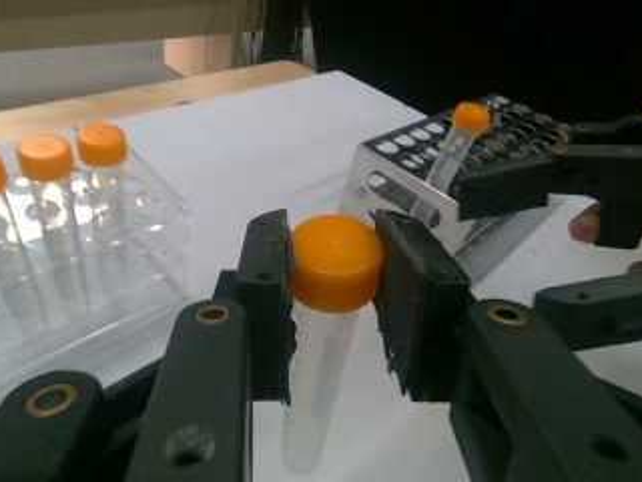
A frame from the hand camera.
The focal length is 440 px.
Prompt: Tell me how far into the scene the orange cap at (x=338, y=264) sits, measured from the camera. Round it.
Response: 0.10 m, roughly.

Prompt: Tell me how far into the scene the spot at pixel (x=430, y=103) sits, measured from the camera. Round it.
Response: 1.24 m, roughly.

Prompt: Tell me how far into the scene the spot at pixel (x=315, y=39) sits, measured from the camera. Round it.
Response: 1.53 m, roughly.

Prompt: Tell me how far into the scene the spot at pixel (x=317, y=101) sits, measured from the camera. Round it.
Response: 0.56 m, roughly.

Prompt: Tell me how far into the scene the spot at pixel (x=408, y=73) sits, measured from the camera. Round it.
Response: 1.25 m, roughly.

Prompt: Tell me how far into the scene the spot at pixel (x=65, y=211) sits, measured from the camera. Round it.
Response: 0.19 m, roughly.

